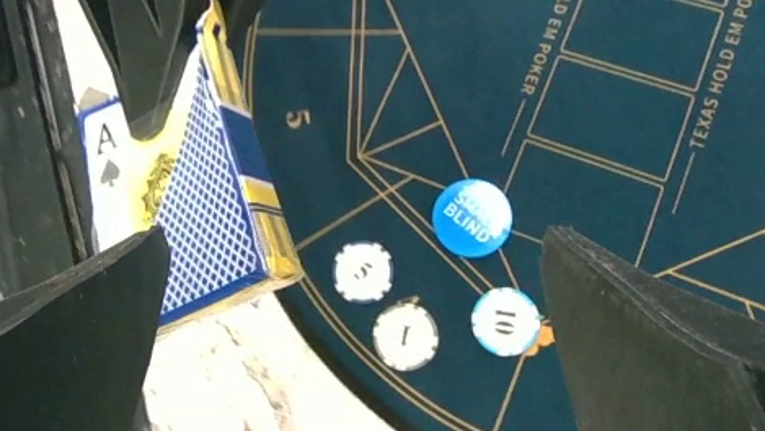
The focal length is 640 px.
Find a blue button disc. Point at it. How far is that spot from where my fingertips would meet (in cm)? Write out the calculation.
Where the fingertips would meet: pixel (351, 245), depth: about 14.9 cm
Blue button disc: pixel (472, 209), depth: about 40.5 cm
Ahead = object depth - fingertip depth = 40.5 - 14.9 = 25.6 cm
Right of the fingertips: about 6.6 cm
Down from the fingertips: about 1.1 cm
Distance = sqrt(ahead^2 + right^2 + down^2) = sqrt(25.6^2 + 6.6^2 + 1.1^2) = 26.5 cm
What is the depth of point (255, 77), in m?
0.467
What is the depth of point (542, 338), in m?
0.381
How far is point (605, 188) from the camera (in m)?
0.398
